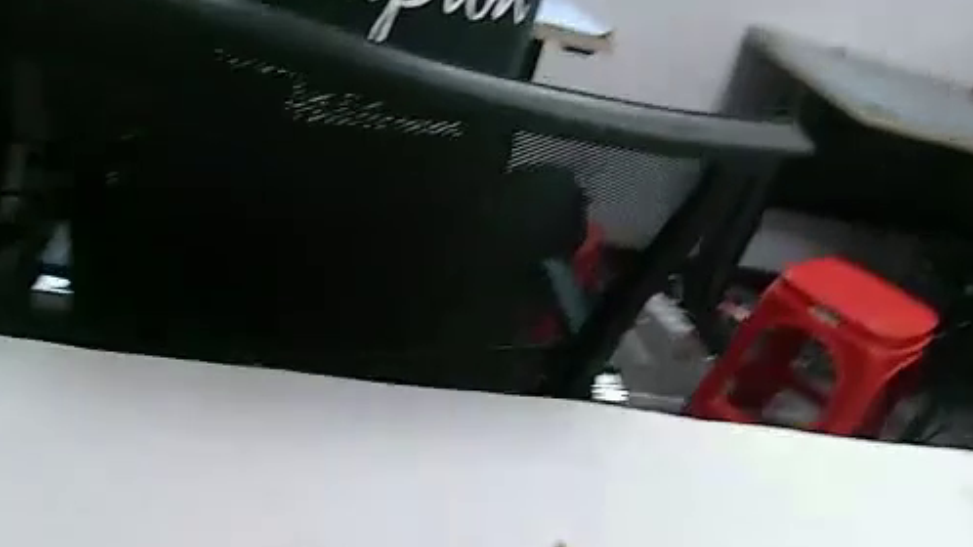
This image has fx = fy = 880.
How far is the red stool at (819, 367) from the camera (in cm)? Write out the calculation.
Physical size ≈ 31.0 cm
Endpoints: (744, 317), (886, 411)
Apparent size = √((886 − 744)² + (411 − 317)²) = 170 px
Depth = focal length × physical size / apparent size = 880 × 31.0 / 170 = 160.5 cm
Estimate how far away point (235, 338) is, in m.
0.649
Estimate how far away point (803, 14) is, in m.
1.890
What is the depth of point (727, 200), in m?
0.587
